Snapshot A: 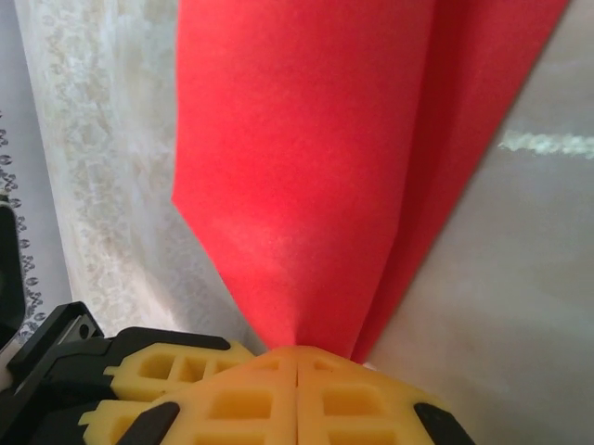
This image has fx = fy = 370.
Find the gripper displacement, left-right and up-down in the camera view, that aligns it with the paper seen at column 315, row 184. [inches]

right: 0.1; up: 1.8

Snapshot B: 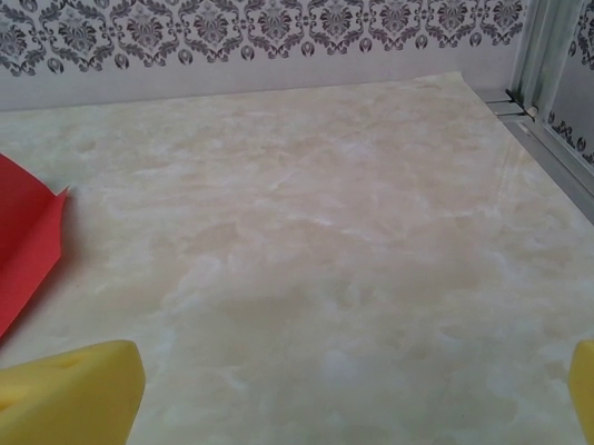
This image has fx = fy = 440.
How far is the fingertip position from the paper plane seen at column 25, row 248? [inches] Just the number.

10.6

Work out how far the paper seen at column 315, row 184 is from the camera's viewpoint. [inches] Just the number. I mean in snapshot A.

3.2

